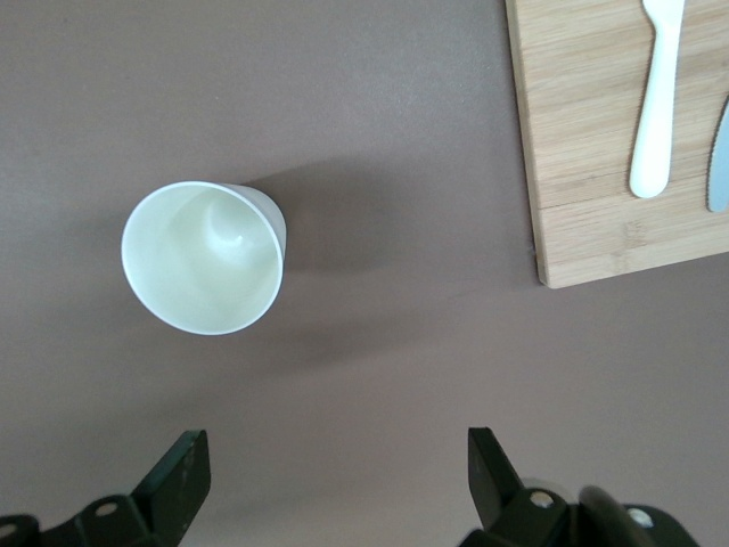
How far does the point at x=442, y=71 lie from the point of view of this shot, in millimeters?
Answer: 262
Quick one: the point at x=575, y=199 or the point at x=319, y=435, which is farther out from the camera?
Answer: point at x=319, y=435
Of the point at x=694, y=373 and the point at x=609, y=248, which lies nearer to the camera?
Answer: point at x=609, y=248
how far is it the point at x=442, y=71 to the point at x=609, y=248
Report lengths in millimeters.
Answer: 153
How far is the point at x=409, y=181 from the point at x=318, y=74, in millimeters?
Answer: 84
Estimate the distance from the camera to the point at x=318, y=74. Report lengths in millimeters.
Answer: 261
